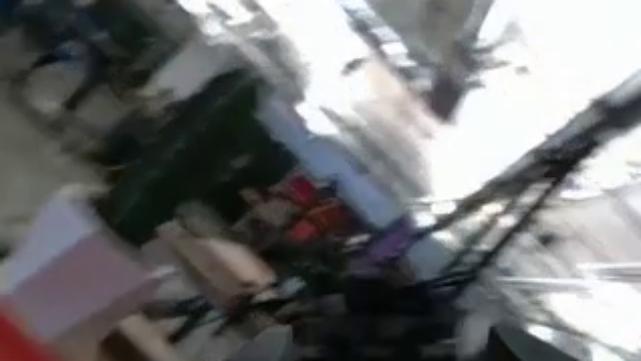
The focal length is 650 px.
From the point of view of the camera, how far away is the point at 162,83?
528.0 cm

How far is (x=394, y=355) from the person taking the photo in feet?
1.926

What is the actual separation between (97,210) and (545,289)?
4.464 metres

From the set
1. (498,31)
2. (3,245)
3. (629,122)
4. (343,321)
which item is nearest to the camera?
(343,321)

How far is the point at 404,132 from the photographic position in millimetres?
5141

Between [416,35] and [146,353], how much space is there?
4391mm

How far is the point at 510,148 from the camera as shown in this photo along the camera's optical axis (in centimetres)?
469.4

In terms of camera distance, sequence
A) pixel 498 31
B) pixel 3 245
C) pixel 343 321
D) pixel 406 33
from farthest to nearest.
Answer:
1. pixel 406 33
2. pixel 498 31
3. pixel 3 245
4. pixel 343 321

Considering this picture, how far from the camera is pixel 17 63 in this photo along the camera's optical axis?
5.182m

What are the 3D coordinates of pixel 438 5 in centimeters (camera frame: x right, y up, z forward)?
(80.2, 117.7, 452.3)

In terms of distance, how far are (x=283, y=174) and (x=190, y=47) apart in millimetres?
1604

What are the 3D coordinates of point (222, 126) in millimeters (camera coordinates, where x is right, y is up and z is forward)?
(-93, 51, 640)

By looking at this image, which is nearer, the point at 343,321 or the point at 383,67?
the point at 343,321

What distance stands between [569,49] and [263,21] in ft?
8.130

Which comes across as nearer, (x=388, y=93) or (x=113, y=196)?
(x=113, y=196)

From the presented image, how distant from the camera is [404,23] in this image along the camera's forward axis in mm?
4936

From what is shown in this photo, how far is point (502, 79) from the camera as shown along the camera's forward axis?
14.442 feet

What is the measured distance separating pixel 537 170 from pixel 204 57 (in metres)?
2.695

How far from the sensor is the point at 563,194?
445.2 centimetres

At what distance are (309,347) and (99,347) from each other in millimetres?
306

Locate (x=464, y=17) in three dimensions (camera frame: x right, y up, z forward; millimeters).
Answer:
(954, 1068, 4395)

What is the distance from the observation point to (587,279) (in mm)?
4495

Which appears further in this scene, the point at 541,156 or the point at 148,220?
the point at 541,156
